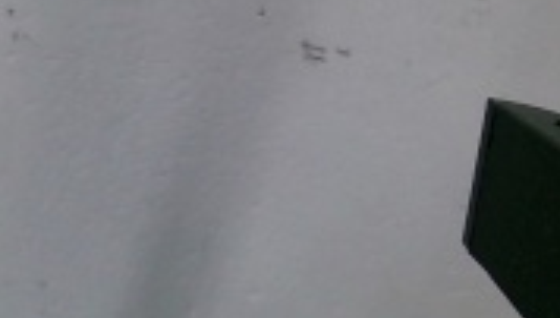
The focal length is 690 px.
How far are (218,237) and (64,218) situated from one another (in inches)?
2.15

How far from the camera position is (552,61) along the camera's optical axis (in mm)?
236

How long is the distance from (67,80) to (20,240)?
60mm

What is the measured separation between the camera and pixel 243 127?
233mm

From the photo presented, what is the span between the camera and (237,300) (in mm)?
243

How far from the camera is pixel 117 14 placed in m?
0.22

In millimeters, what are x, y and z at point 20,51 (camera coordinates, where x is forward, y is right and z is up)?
(223, -89, 37)

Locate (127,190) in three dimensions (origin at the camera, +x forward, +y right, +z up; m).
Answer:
(0.233, -0.053, -0.011)

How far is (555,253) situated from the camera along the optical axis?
9.7cm

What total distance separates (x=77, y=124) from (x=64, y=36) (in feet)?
0.10

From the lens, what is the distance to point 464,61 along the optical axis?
0.23 meters

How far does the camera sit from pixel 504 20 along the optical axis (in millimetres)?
232

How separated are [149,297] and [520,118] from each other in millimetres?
167

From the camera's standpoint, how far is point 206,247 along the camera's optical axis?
239mm

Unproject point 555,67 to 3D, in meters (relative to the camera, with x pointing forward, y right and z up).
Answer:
(0.236, 0.086, 0.030)

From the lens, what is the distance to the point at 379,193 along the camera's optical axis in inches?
9.44

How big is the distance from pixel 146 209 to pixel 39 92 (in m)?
0.06

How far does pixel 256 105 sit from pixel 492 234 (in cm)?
12.7
